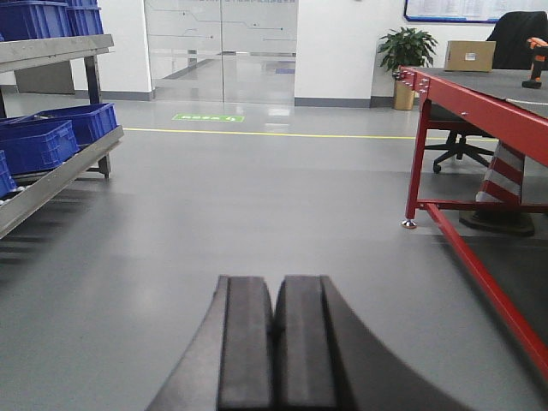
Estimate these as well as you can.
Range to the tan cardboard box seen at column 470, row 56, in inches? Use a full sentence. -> The depth of the tan cardboard box seen at column 470, row 56 is 87.0 in.
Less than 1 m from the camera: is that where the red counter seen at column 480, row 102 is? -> no
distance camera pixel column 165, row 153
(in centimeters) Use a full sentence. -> The camera sees pixel column 165, row 153 at a depth of 334.0 cm.
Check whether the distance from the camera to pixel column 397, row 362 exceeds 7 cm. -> yes
